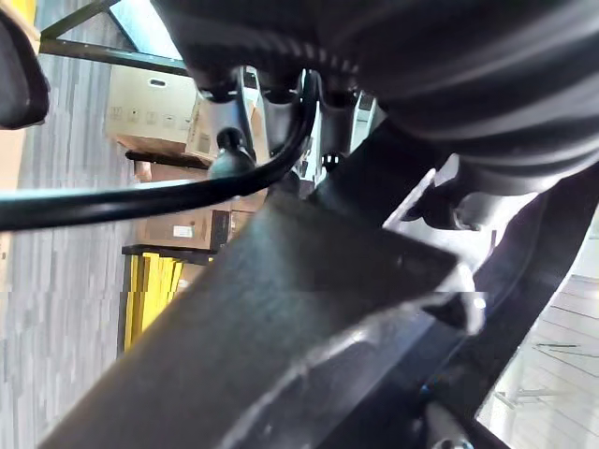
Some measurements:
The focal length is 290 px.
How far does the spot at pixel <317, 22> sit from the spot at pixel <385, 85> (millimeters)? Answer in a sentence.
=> In the real scene, the spot at pixel <385, 85> and the spot at pixel <317, 22> are separated by 19 mm, point to point.
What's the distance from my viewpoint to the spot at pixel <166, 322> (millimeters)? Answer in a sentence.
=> The spot at pixel <166, 322> appears at a camera distance of 92 mm.
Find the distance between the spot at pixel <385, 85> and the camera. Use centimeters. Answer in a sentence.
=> Looking through the camera, the spot at pixel <385, 85> is about 6.3 cm away.
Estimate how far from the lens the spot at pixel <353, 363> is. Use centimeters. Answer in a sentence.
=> The spot at pixel <353, 363> appears at a camera distance of 10.4 cm.
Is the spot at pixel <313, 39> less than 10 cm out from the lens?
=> Yes
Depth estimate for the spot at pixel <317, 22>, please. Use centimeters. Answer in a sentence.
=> The spot at pixel <317, 22> lies at roughly 6.1 cm from the camera.
